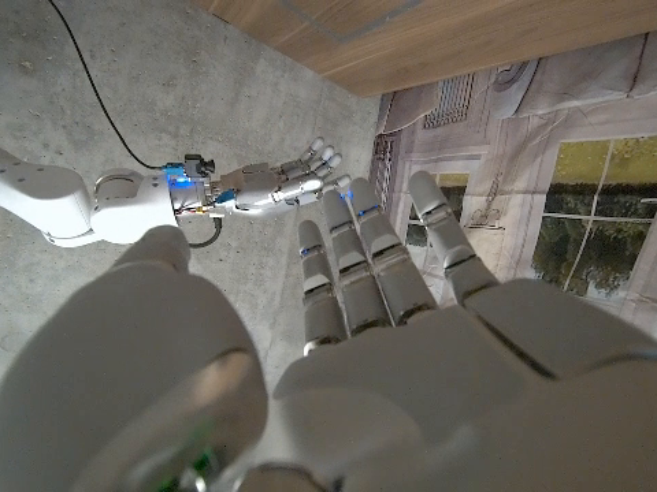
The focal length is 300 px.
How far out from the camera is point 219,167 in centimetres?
87.9

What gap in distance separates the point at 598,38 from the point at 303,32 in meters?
0.595

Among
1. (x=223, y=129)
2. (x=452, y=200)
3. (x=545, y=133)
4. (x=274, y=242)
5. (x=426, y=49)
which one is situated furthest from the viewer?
(x=274, y=242)

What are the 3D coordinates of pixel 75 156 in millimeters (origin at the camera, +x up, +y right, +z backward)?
(194, -598, -730)

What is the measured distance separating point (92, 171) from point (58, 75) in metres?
0.192

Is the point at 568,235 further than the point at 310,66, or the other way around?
the point at 310,66

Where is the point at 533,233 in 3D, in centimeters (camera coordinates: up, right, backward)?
(2.3, 40.0, -59.4)

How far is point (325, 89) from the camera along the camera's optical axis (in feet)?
3.294

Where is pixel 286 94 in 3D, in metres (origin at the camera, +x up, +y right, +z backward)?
(0.423, -0.127, -0.941)

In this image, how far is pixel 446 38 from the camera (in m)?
0.640

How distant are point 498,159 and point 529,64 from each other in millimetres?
182

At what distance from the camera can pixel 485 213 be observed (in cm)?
68.6

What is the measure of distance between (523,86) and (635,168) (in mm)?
274

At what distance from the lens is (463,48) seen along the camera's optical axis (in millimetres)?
658

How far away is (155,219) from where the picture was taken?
1.393 ft

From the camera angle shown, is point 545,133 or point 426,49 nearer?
point 545,133

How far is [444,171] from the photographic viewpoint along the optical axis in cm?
80.5

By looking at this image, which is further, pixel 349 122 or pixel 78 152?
pixel 349 122

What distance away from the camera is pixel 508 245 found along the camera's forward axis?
0.630 m

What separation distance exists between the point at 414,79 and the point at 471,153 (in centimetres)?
26.2

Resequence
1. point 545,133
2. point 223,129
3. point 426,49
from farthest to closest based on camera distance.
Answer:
1. point 223,129
2. point 426,49
3. point 545,133

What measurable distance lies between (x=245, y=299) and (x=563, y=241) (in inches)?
33.71

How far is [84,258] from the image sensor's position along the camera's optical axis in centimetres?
76.5
